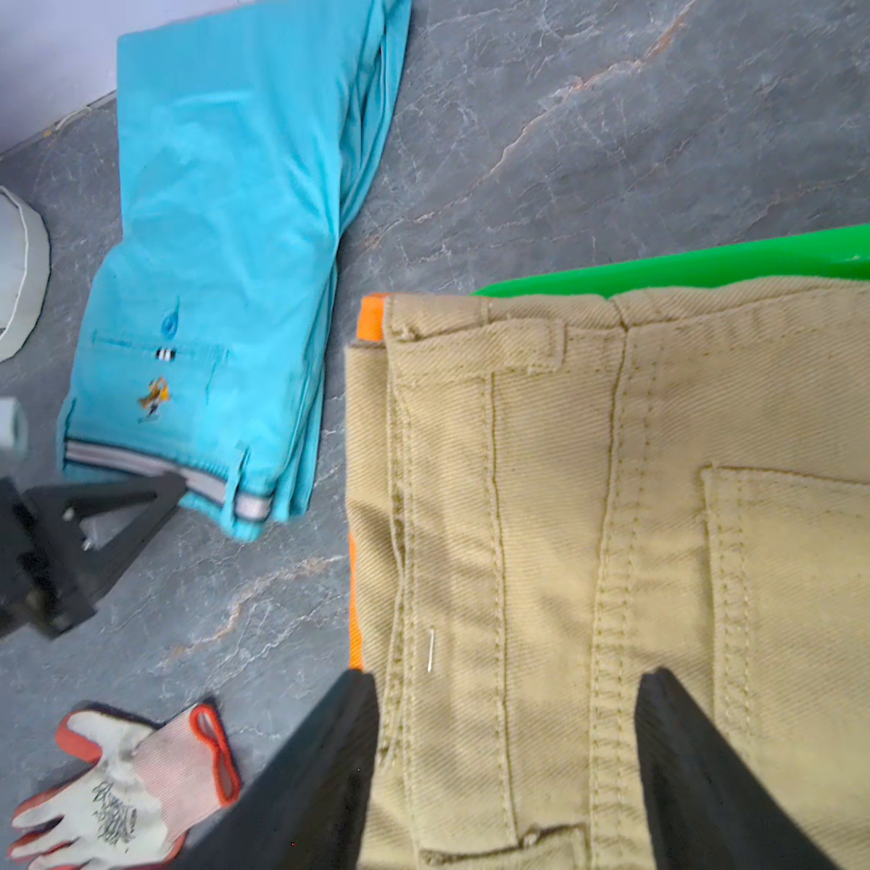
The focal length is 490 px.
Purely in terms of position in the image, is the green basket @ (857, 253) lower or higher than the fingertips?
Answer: Higher
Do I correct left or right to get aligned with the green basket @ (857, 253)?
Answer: Right
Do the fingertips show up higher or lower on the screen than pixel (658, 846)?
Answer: Higher
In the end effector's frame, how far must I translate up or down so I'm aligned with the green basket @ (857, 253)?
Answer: 65 millimetres up
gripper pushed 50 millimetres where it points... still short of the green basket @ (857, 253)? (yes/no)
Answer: Yes
